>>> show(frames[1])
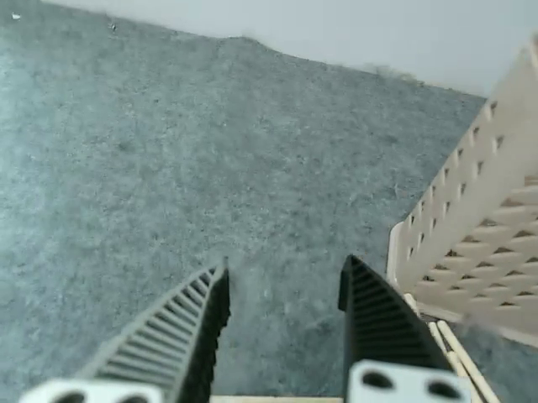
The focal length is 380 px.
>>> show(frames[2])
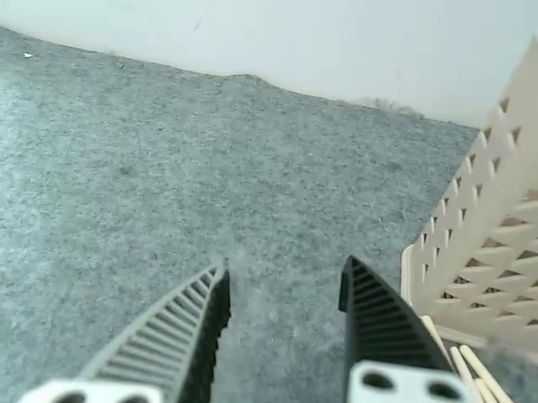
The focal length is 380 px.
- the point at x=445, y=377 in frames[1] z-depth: 73 mm
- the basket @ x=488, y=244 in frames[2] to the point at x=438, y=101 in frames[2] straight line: 257 mm
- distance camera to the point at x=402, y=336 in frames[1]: 89 mm
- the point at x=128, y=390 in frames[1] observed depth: 72 mm
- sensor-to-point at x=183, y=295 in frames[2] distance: 105 mm
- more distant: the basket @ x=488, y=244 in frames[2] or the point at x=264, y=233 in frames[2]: the point at x=264, y=233 in frames[2]
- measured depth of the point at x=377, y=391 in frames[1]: 71 mm
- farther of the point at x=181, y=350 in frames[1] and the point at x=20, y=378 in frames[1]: the point at x=20, y=378 in frames[1]
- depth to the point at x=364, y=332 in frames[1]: 92 mm
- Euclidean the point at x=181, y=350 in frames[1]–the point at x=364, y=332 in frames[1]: 43 mm
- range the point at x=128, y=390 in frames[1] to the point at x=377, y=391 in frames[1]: 47 mm
